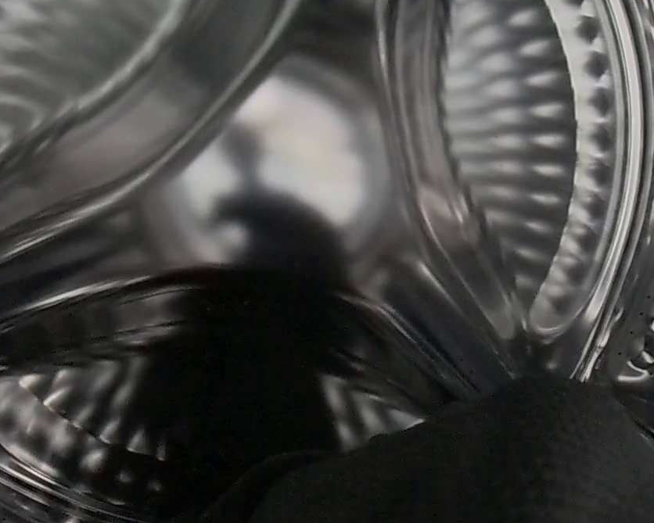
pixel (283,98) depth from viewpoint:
145 mm.
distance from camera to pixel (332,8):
139 mm.
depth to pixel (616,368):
240 mm.
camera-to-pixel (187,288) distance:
160 mm.
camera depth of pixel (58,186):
136 mm.
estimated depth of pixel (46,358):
168 mm.
